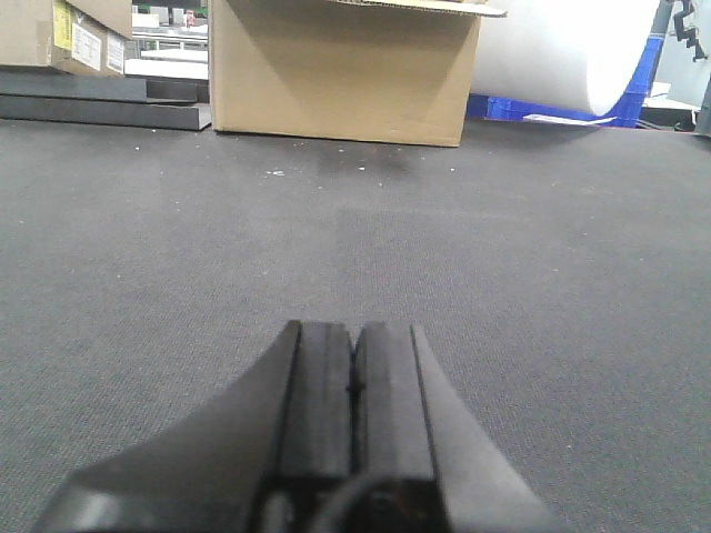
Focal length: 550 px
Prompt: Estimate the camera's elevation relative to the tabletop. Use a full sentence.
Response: The camera is 21.0 centimetres above the tabletop.

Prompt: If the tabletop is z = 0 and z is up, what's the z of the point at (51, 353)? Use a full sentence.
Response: Relative to the tabletop, the height of the point at (51, 353) is 0.0 centimetres.

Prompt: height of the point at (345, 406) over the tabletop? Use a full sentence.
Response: Relative to the tabletop, the height of the point at (345, 406) is 15.1 centimetres.

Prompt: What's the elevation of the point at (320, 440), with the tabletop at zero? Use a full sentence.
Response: Relative to the tabletop, the height of the point at (320, 440) is 15.1 centimetres.

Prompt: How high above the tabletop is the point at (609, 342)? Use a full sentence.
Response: Measured up from the tabletop, the point at (609, 342) is at 0.0 centimetres.

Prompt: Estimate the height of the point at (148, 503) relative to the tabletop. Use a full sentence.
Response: Relative to the tabletop, the height of the point at (148, 503) is 16.2 centimetres.

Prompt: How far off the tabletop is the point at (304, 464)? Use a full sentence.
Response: Relative to the tabletop, the height of the point at (304, 464) is 15.2 centimetres.

